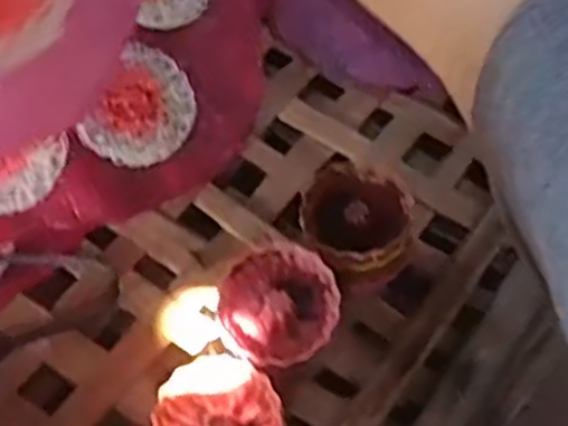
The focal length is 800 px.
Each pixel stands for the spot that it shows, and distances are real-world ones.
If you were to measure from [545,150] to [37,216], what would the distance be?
0.322m

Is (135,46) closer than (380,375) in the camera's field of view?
No

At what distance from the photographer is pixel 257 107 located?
0.530 m

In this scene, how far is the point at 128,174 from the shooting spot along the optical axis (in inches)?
19.79

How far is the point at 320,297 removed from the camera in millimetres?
423

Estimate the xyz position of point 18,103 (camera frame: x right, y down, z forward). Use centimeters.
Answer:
(-9.6, -3.9, 30.0)

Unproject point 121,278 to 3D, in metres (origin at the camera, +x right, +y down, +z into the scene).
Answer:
(-0.095, 0.039, 0.479)

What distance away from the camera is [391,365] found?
1.474 ft

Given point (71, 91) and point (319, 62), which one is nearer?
point (71, 91)

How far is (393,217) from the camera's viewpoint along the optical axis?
451 mm

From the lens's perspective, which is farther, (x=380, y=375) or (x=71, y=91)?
(x=380, y=375)

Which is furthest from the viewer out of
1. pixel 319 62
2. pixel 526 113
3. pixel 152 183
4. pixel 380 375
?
pixel 319 62

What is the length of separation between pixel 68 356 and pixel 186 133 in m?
0.154

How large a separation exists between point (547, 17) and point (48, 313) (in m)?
0.323

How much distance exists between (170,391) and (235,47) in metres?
0.246

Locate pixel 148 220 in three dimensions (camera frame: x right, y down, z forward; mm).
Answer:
(-82, 5, 494)

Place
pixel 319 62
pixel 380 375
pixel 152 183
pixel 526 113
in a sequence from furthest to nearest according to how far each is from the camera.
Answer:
pixel 319 62 > pixel 152 183 > pixel 380 375 > pixel 526 113

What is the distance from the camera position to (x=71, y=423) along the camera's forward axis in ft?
1.457

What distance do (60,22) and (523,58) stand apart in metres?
0.180

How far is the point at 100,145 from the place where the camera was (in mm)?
498

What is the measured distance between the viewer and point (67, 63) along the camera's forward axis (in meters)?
0.313

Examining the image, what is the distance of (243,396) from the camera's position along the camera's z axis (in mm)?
416

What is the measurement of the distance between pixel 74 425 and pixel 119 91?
20.4cm
